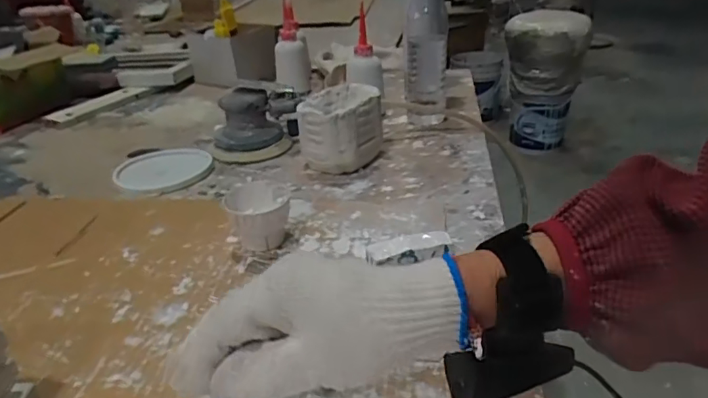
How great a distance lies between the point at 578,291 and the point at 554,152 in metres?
2.69

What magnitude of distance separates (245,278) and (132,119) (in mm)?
560

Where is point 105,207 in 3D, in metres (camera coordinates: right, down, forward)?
(-0.284, 0.009, 0.600)

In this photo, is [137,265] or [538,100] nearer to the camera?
[137,265]

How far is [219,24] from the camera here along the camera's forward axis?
101.5 cm

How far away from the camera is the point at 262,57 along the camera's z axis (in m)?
1.05

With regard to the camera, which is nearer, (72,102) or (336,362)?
(336,362)

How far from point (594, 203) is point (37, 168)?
0.73m

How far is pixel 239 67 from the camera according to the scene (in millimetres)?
1058

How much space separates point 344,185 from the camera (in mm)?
632

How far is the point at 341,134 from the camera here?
2.066 feet

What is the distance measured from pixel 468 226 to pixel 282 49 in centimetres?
59.1

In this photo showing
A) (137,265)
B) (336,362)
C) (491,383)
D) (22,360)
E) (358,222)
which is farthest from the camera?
(358,222)

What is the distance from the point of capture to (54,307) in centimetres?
44.3

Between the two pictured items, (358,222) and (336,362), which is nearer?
(336,362)

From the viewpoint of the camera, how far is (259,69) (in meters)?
1.07

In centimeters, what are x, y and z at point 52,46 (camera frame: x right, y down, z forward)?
(-56.9, -28.7, 99.2)

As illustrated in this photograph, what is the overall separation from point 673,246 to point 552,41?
2.46 metres

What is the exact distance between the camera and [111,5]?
1.88m

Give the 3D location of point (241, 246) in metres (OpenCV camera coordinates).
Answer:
(-0.109, 0.046, 0.508)

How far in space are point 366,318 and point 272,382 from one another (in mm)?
55

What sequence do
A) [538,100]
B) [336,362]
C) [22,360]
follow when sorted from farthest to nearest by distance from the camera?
[538,100] → [22,360] → [336,362]

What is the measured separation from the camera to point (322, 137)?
0.64 metres
